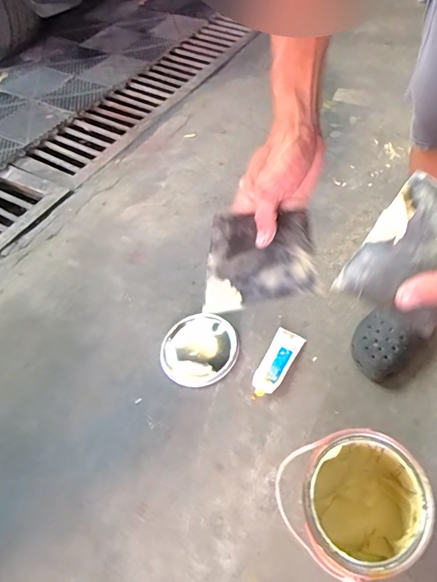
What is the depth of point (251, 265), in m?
0.446
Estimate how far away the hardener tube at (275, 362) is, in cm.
79.0
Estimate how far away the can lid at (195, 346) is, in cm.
81.4
